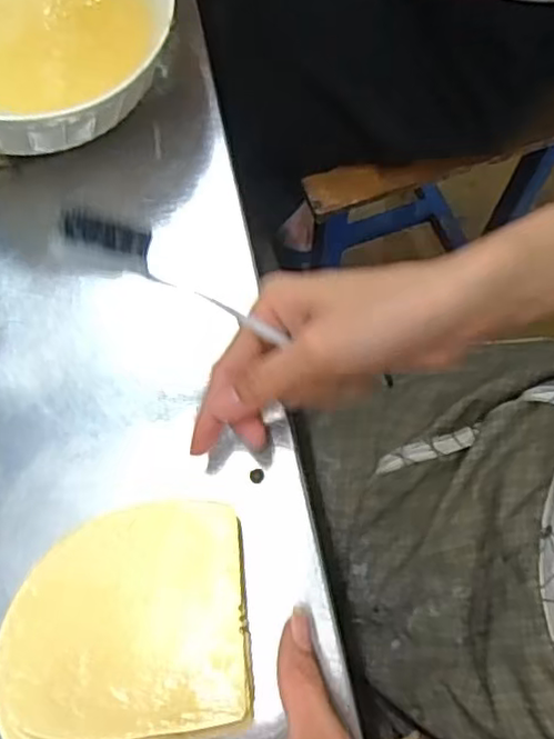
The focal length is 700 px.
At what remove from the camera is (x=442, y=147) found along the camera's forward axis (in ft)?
2.127

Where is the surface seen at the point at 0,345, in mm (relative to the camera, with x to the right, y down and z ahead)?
(-161, -14, 395)

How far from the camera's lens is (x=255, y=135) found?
0.648m

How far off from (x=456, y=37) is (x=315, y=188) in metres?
0.170

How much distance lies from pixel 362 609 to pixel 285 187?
422mm

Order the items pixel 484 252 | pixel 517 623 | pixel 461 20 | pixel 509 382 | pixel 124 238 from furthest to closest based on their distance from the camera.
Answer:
pixel 461 20 > pixel 509 382 > pixel 517 623 > pixel 484 252 > pixel 124 238

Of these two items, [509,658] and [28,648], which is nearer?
[28,648]

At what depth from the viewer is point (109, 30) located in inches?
16.88

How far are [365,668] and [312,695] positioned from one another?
23.5 centimetres

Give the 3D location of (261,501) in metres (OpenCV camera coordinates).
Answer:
(-0.010, 0.072, 0.375)

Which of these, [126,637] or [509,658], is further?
[509,658]

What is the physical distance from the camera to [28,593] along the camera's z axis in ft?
1.054

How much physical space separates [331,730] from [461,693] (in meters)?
0.204

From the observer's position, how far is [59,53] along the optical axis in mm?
433

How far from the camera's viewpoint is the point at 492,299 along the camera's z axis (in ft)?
1.007

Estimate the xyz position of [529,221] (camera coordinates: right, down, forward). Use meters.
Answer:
(0.111, -0.065, 0.317)

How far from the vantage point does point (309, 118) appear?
632mm

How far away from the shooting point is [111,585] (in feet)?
1.064

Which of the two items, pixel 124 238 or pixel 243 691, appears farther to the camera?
pixel 243 691

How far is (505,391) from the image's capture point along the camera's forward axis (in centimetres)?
46.6

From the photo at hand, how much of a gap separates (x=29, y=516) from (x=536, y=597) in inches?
10.66

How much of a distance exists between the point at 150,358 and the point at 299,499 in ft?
0.375

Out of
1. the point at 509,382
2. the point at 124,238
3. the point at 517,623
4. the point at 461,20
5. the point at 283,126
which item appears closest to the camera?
the point at 124,238
